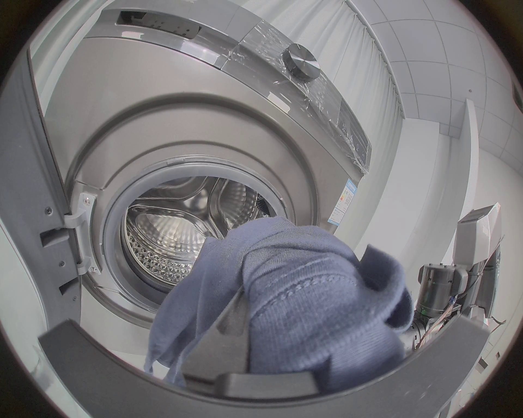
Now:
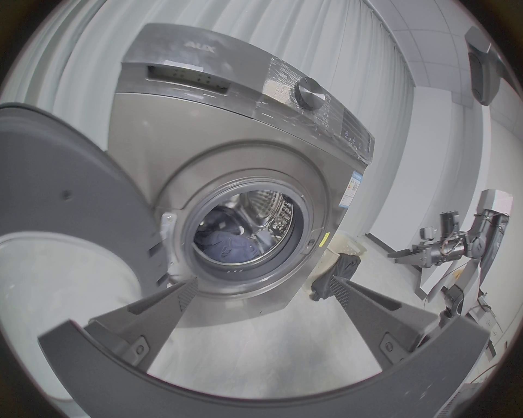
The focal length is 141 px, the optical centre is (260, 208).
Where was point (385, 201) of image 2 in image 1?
[367, 227]
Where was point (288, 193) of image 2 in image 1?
[262, 191]
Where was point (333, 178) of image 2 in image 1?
[325, 181]
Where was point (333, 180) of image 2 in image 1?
[323, 184]
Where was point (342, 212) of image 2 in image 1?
[331, 229]
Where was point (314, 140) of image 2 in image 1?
[303, 121]
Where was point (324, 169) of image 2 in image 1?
[314, 165]
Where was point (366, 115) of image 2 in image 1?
hidden
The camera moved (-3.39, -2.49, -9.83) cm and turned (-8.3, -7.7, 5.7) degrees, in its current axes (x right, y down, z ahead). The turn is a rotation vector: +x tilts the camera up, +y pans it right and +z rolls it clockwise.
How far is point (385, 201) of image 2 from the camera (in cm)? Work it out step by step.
Match in image 1: (367, 227)
Lens distortion: too large to triangulate
Estimated depth ≈ 176.5 cm
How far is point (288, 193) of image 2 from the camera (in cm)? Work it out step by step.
Match in image 1: (262, 191)
Lens distortion: small
Corrected for the turn = (262, 191) rotated by (8.3, 7.7, -5.7) degrees = (279, 168)
Parallax in y = 168 - 193 = -25 px
Pixels from centre = 168 - 208 = -40 px
Depth = (focal length * move down - pixels from centre * move ahead) / parallax = (141 * (-2.49) - (-40) * (-9.83)) / (-25) = (-351.09 - 393.2) / (-25) = -744.29 / (-25) = 29.8 cm
